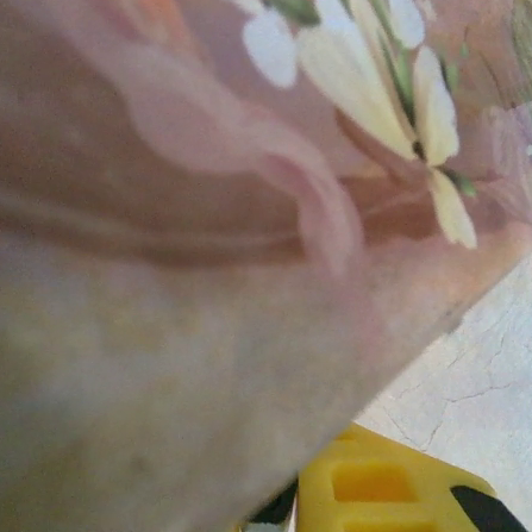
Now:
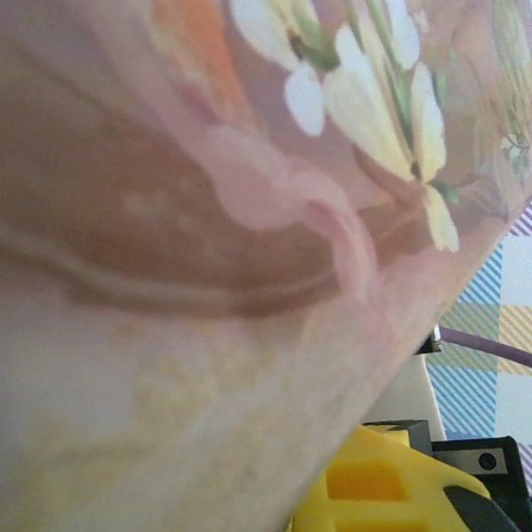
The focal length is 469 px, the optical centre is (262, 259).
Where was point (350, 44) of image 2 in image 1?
moved
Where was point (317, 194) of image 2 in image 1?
moved
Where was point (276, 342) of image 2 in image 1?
moved
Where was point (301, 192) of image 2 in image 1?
moved
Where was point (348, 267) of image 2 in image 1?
moved
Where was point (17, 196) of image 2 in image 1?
out of view
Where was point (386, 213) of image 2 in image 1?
moved
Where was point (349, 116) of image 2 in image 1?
moved
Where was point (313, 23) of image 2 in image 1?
moved
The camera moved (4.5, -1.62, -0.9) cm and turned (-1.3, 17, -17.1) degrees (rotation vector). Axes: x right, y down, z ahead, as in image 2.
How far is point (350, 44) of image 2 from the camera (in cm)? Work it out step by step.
Match in image 1: it moved, so can't triangulate
Depth ≈ 6.9 cm
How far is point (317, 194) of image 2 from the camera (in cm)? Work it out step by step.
Match in image 1: it moved, so can't triangulate
Depth ≈ 6.2 cm
